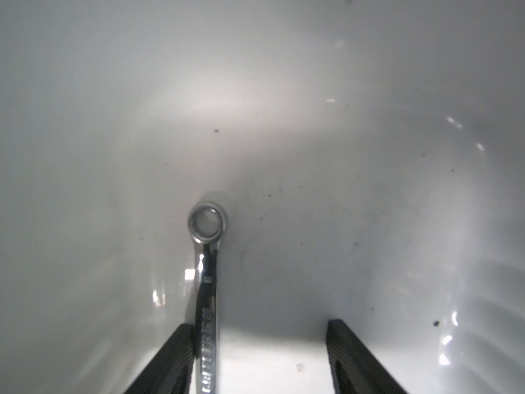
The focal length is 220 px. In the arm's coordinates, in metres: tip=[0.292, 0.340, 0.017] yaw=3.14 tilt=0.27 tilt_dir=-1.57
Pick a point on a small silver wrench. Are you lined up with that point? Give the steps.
Small silver wrench: at (206, 290)
Spot straight below the gripper: (256, 327)
Error right in the picture ≈ -0.021 m
Error up in the picture ≈ 0.018 m
Picture right, in the arm's axes = (cos(yaw), sin(yaw)) = (cos(3.14), sin(3.14)) = (-1.000, 0.002)
Picture up, in the arm's axes = (-sin(yaw), cos(yaw)) = (-0.002, -1.000)
Move = error right * picture right + error up * picture up = -0.021 * (-1.000, 0.002) + 0.018 * (-0.002, -1.000) = (0.021, -0.018) m
New position = tip + move = (0.292, 0.340) + (0.021, -0.018) = (0.313, 0.322) m
Distance to move = sqrt(0.021^2 + (-0.018)^2) = 0.028 m
Lined up (within 0.02 m)? 0.028 >= 0.02, so no
